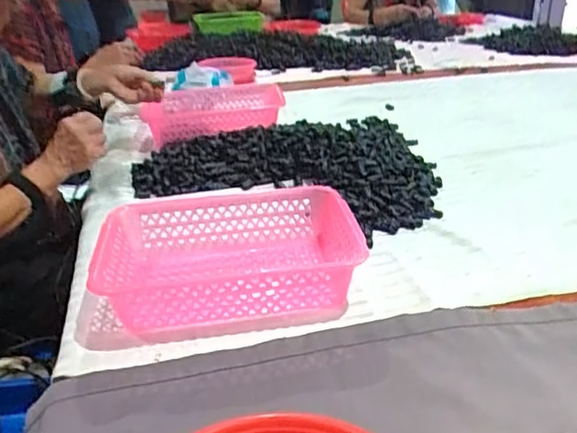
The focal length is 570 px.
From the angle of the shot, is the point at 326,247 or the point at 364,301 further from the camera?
the point at 326,247

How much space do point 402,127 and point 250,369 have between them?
2.606 ft

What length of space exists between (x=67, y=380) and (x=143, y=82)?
2.385 feet

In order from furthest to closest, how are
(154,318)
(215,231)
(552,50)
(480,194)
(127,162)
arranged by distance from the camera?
(552,50) → (127,162) → (480,194) → (215,231) → (154,318)

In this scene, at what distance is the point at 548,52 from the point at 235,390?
6.064 ft

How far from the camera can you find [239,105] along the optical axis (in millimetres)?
1333

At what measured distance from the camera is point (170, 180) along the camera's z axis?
107.4 centimetres

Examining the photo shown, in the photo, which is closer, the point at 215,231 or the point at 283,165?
the point at 215,231

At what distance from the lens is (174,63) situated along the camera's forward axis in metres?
2.010

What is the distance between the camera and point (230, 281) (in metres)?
0.620

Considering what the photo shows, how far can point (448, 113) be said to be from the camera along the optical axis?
1.306 m

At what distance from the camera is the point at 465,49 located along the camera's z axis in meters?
1.995

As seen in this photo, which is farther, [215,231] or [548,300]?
[215,231]

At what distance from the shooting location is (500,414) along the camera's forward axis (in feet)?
1.716

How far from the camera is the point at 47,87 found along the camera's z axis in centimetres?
114.4

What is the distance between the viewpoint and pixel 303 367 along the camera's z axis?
1.963 ft

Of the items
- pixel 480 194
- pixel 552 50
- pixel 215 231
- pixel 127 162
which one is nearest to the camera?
pixel 215 231

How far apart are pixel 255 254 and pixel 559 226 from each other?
0.443 m

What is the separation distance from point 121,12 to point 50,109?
44.96 inches

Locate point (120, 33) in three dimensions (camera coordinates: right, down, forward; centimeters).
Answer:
(-65.6, -71.7, 228.0)

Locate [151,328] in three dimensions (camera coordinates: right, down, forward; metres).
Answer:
(-0.156, 0.128, 0.664)

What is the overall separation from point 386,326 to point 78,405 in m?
0.326

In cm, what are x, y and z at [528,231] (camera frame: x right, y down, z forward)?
(34.3, 2.2, 80.9)
